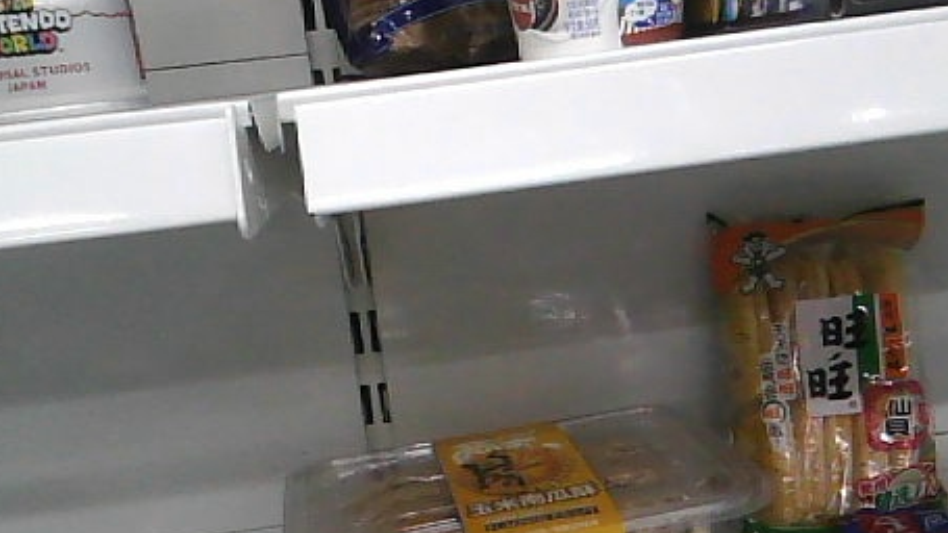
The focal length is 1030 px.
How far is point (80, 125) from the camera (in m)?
0.282
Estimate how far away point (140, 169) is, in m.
0.279
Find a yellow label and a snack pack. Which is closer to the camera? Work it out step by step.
Yellow label: pixel (538, 515), depth ≈ 48.7 cm
Snack pack: pixel (830, 404), depth ≈ 61.3 cm
Comparison: 48.7 < 61.3
Answer: yellow label
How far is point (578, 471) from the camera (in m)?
0.529
